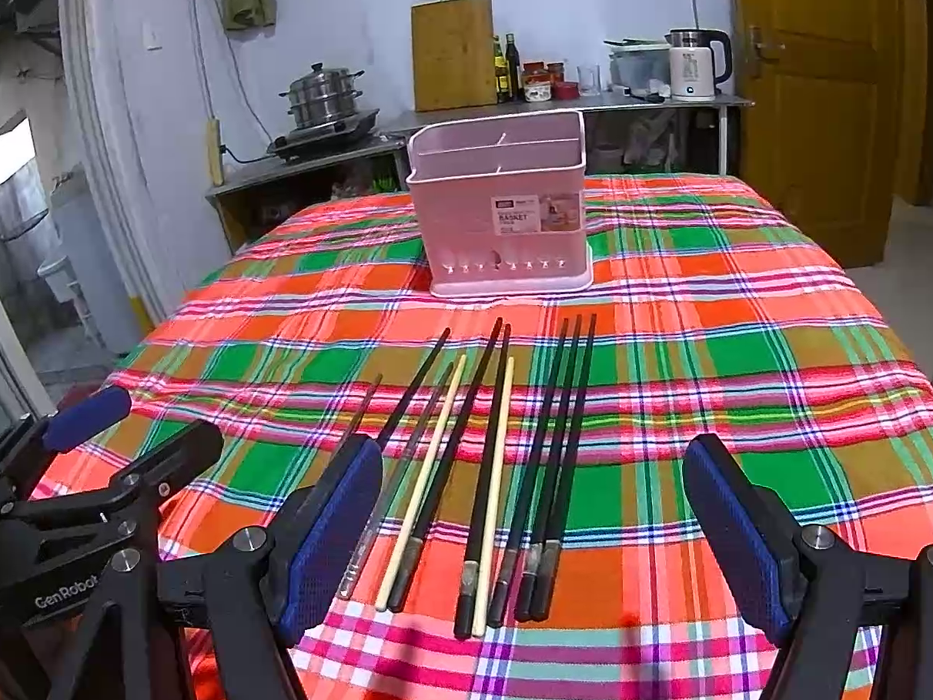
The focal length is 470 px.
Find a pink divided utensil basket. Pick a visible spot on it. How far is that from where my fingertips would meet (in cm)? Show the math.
Where the fingertips would meet: pixel (532, 448), depth ≈ 12.9 cm
Pink divided utensil basket: pixel (495, 189), depth ≈ 36.5 cm
Forward = object depth - fingertip depth = 36.5 - 12.9 = 23.6 cm
Right of the fingertips ≈ -2.7 cm
Down from the fingertips ≈ -13.9 cm
Straight-line distance = sqrt(forward^2 + right^2 + down^2) = sqrt(23.6^2 + (-2.7)^2 + (-13.9)^2) = 27.5 cm
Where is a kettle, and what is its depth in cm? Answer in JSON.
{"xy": [692, 67], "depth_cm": 125.6}
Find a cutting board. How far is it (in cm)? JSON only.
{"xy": [453, 32], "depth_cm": 152.7}
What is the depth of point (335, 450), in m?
0.270
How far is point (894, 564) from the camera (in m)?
0.061
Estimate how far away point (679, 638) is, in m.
0.152
